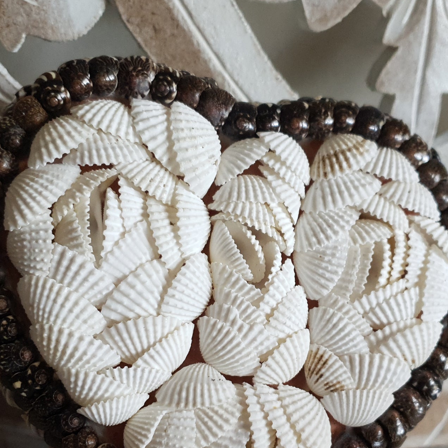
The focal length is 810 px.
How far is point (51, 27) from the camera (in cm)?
23.3
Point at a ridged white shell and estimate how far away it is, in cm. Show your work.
Location: (194, 147)
Opposite edges: (183, 103), (205, 193)
Apparent size = √((205 − 183)² + (193 − 103)²) = 93 px
Physical size ≈ 2.4 cm
Distance from the camera = focal length × physical size ÷ apparent size = 810 × 2.4 ÷ 93 = 20.9 cm
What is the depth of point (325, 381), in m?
0.216
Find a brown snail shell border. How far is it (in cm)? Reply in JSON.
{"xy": [50, 393], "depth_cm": 20.0}
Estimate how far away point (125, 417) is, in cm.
20.2
